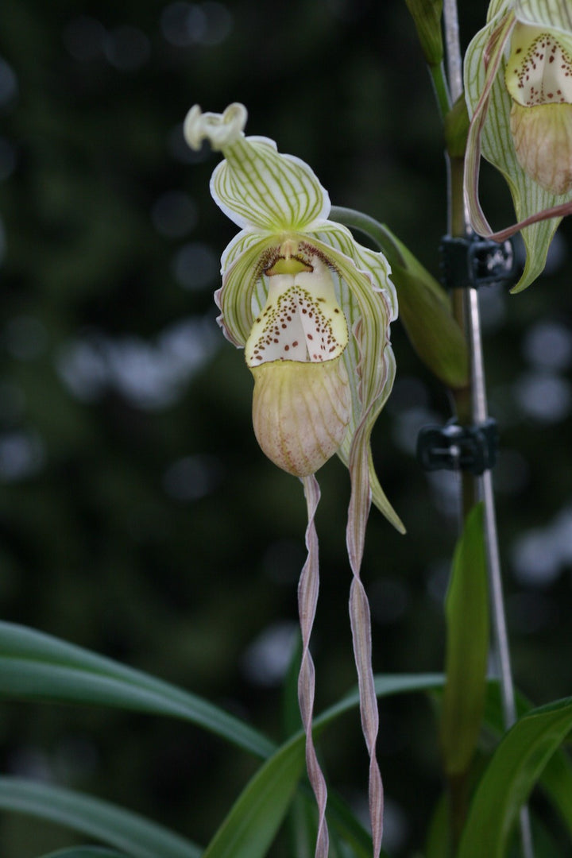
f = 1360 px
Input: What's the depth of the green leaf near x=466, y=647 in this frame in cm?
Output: 39.7 cm
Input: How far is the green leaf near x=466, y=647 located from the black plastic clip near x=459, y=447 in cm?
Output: 5.9 cm
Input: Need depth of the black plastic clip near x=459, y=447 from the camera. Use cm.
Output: 39.3 cm
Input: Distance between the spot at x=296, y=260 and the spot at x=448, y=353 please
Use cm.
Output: 5.3 cm
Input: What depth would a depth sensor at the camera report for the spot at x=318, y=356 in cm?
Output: 36.6 cm
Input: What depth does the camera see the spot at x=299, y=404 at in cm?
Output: 34.7 cm
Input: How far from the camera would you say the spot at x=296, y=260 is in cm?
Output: 36.9 cm
